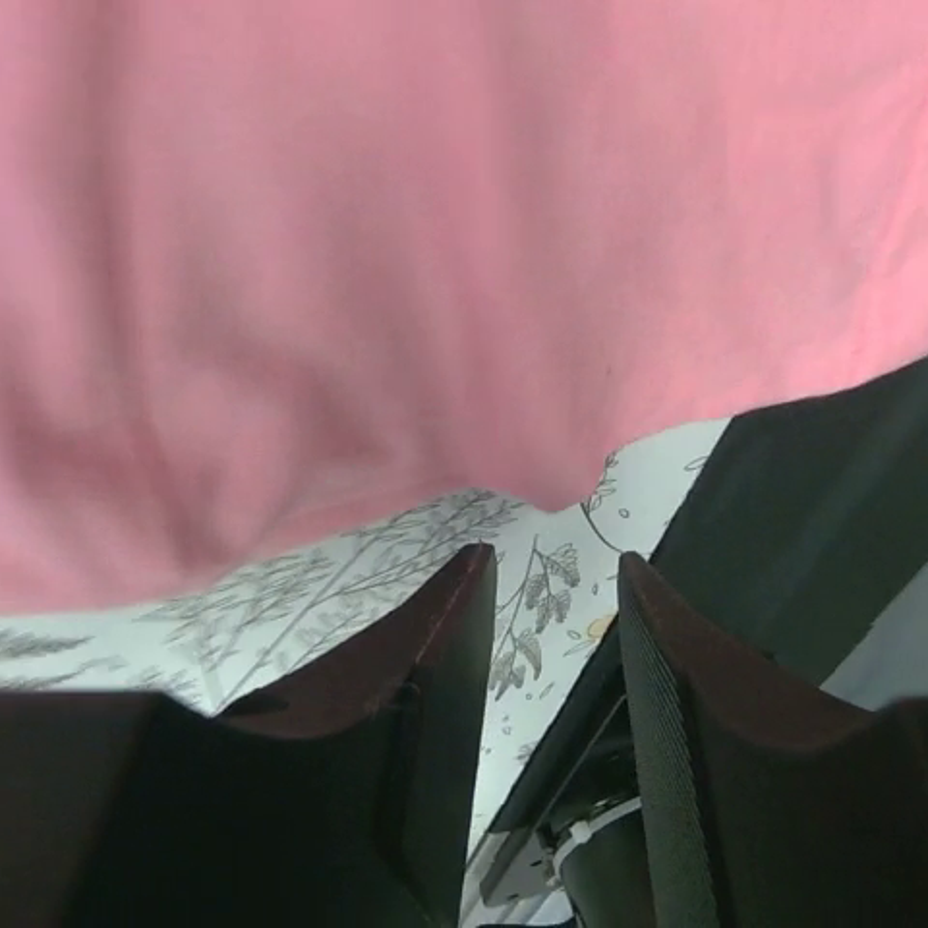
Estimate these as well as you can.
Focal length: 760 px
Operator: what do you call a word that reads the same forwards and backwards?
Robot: it's called a palindrome, like "level".
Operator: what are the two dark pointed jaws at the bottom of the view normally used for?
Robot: gripping and picking things up
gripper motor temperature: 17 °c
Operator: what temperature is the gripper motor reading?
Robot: 17 °c
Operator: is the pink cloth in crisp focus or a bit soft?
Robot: a bit soft and blurry
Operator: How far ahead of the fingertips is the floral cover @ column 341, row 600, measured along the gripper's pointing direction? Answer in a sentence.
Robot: The along-axis distance from the fingertips to the floral cover @ column 341, row 600 works out to 0.8 cm.
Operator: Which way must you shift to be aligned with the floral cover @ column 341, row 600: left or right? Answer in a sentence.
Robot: In this image, the floral cover @ column 341, row 600 sits on the gripper's left.
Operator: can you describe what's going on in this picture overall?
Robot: a big piece of pink fabric fills the top of the view, with its loose edge draped over a white surface printed with plants and leaves. two dark gripper jaws point up from the bottom, and there's a wide dark band on the right with some dark equipment below it.
